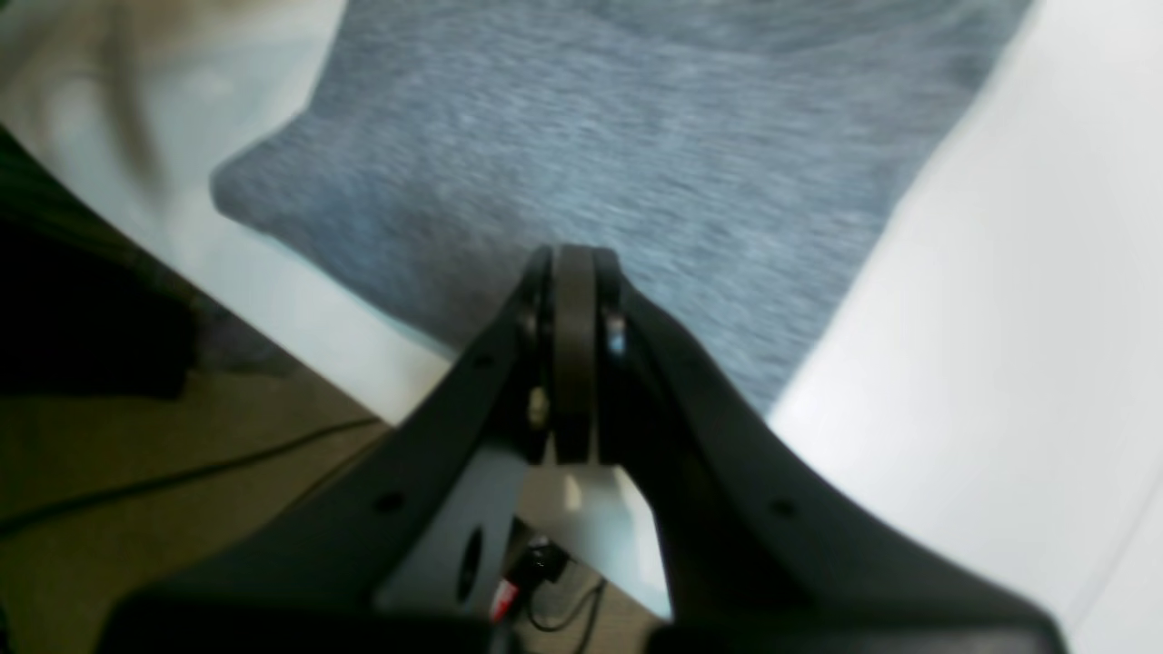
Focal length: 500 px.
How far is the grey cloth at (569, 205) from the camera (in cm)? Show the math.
Real size ≈ 24.3 cm
Opposite edges: (218, 205), (893, 205)
Size in the image = 893 - 218 = 675 px
Distance from the camera = focal length × real size / size in the image = 500 × 24.3 / 675 = 18.0 cm
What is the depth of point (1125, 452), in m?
0.138
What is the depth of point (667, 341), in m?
0.087
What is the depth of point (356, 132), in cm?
18.7
